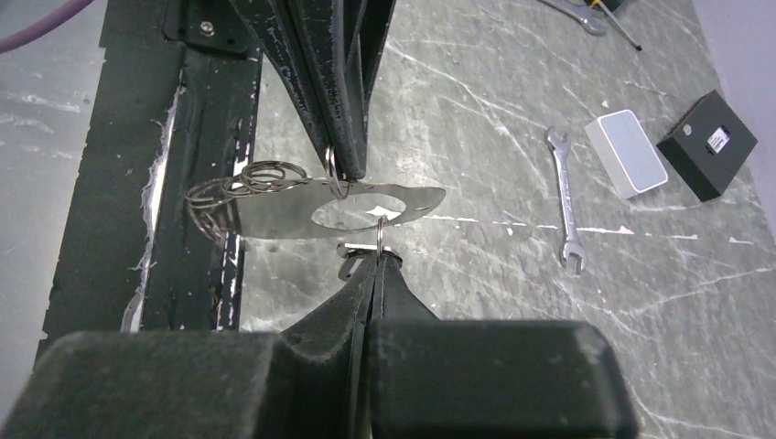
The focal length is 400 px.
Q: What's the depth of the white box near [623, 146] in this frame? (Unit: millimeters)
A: 480
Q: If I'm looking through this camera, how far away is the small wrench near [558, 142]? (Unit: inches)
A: 18.5
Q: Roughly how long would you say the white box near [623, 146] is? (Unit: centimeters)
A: 10.3
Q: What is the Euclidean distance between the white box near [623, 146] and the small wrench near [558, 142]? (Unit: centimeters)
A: 8.5
